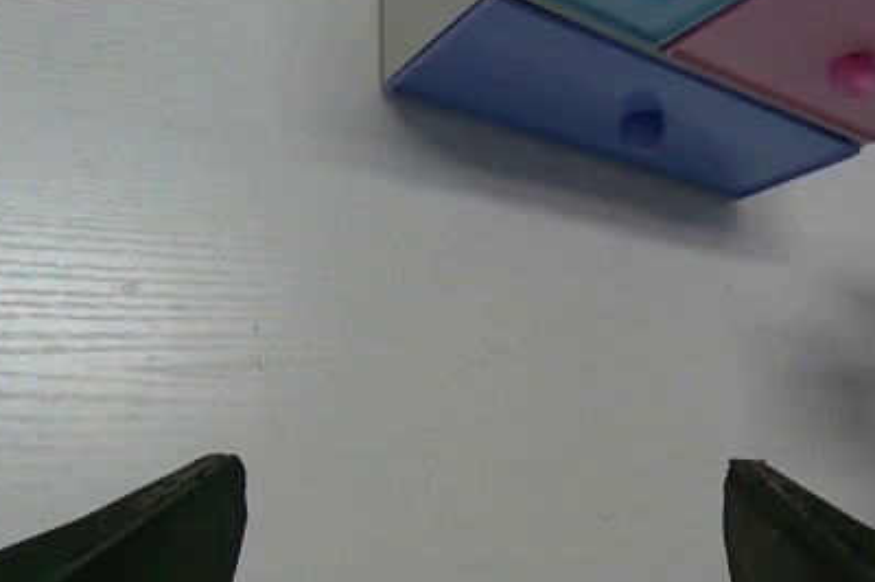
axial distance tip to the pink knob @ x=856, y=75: 0.232 meters
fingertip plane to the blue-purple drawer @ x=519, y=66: 0.231 meters
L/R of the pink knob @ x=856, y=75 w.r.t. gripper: right
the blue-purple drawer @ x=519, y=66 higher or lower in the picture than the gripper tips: higher
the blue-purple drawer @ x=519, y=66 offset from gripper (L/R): 0.007 meters right
